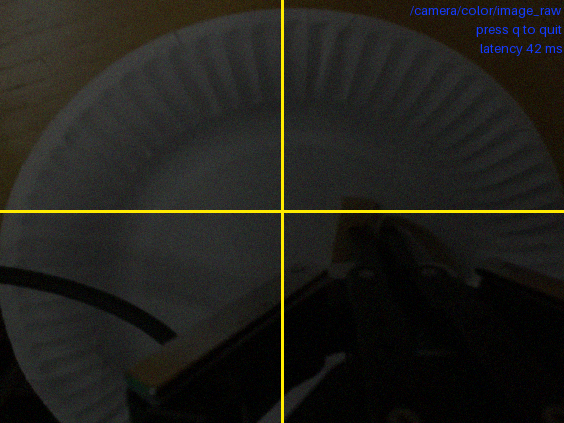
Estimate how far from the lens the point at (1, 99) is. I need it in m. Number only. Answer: 0.155
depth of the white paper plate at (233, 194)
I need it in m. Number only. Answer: 0.164
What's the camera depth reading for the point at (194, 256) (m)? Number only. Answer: 0.173
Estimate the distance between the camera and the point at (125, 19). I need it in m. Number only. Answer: 0.147
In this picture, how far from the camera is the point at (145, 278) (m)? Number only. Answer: 0.175
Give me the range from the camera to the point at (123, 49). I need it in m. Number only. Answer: 0.151
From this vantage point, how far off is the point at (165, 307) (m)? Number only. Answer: 0.180
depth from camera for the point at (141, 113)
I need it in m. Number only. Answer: 0.143
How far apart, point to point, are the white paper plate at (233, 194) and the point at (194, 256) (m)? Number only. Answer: 0.031
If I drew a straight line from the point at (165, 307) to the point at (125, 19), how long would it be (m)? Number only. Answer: 0.109
